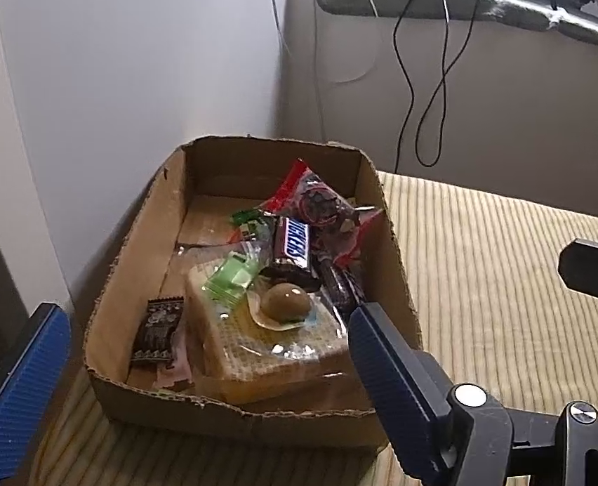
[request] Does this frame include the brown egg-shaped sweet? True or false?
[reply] true
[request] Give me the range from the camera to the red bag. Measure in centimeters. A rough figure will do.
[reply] 32 cm
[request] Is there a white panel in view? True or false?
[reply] true
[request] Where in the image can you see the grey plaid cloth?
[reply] not visible
